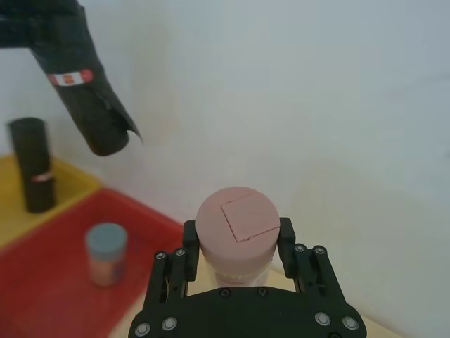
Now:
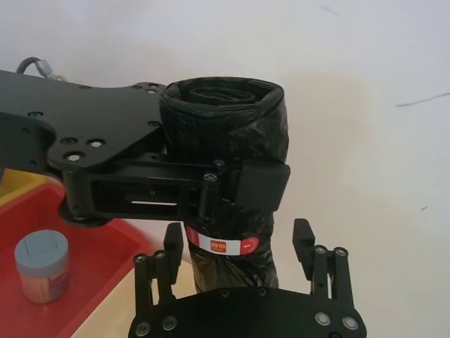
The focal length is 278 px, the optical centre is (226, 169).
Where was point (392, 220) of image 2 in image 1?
[402, 191]
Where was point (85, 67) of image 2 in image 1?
[134, 88]
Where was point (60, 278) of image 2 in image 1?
[121, 263]
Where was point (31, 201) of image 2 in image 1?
[91, 204]
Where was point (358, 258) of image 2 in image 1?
[377, 229]
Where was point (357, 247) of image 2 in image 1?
[375, 220]
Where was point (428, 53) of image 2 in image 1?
[411, 49]
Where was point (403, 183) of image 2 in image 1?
[407, 157]
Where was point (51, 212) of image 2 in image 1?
[105, 214]
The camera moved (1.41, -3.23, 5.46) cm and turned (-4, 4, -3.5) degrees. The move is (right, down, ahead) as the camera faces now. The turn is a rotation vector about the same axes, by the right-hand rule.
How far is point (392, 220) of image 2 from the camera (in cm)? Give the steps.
In image 1: (402, 191)
Lens distortion: small
Corrected for the turn = (402, 191) rotated by (4, -4, 3.5) degrees = (374, 181)
Parallax in y = 181 - 220 = -39 px
Pixels from centre = 181 - 169 = 12 px
Depth = (focal length * move down - pixels from centre * move ahead) / parallax = (278 * (-3.23) - 12 * 5.46) / (-39) = (-897.94 - 65.52) / (-39) = -963.46 / (-39) = 24.7 cm
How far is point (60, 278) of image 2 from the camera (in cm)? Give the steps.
In image 1: (121, 263)
Lens distortion: small
Corrected for the turn = (121, 263) rotated by (4, -4, 3.5) degrees = (96, 237)
Parallax in y = 237 - 278 = -41 px
Pixels from centre = 237 - 169 = 68 px
Depth = (focal length * move down - pixels from centre * move ahead) / parallax = (278 * (-3.23) - 68 * 5.46) / (-41) = (-897.94 - 371.28) / (-41) = -1269.22 / (-41) = 31.0 cm
